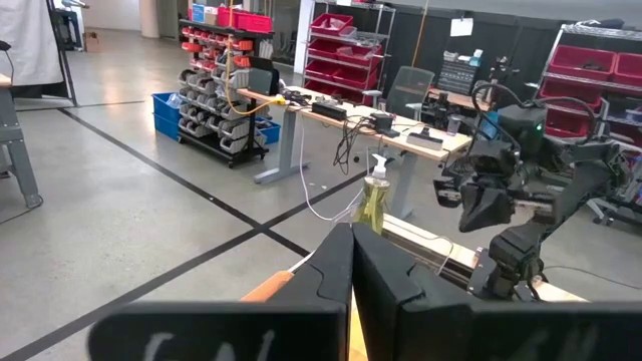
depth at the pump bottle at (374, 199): 2.4 ft
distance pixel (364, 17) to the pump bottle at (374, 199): 16.8 ft
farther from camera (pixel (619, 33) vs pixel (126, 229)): pixel (619, 33)
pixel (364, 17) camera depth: 16.7 ft
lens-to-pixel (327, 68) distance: 17.4 ft
